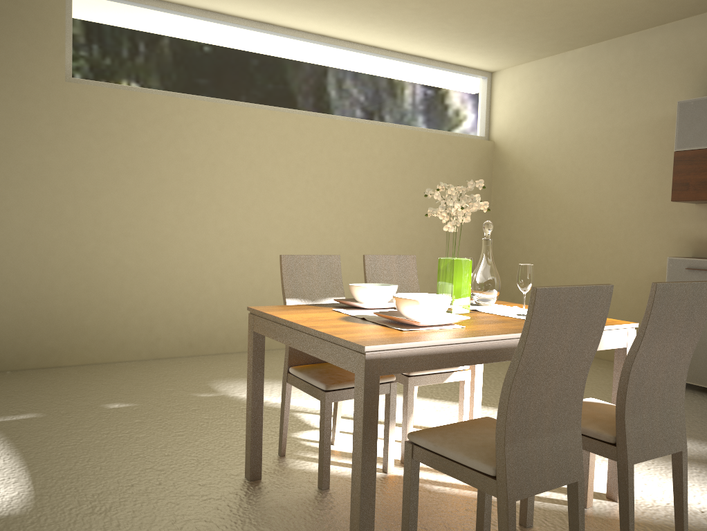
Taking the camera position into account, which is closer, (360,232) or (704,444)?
(704,444)

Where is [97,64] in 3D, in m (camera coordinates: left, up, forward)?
(2.04, 1.60, 4.90)

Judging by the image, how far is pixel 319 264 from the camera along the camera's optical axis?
3.19 metres

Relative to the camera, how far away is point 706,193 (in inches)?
182

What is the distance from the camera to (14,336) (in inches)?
182

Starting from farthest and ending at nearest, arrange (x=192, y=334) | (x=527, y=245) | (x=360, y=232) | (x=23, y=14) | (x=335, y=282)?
(x=527, y=245), (x=360, y=232), (x=192, y=334), (x=23, y=14), (x=335, y=282)

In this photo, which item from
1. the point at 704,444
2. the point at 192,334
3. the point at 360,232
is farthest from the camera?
the point at 360,232

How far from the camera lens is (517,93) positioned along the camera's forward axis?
671 cm

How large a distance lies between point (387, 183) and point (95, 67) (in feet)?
9.45

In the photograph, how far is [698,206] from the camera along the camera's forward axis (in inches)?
198

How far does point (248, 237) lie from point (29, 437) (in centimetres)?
268

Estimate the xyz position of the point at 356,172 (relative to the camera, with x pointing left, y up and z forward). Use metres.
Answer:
(-0.03, 0.92, 6.08)

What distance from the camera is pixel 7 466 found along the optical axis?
113 inches

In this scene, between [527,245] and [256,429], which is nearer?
[256,429]

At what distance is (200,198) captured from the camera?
5284 mm

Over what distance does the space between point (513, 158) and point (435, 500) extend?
15.9 feet

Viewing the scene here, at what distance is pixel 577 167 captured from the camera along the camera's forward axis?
19.8 ft

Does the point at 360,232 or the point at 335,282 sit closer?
the point at 335,282

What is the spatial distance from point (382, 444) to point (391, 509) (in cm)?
78

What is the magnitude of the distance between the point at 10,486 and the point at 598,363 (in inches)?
188

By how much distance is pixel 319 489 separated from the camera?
8.92 feet

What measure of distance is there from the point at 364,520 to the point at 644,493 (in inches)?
60.6

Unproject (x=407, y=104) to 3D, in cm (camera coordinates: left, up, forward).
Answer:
(-57, 170, 648)
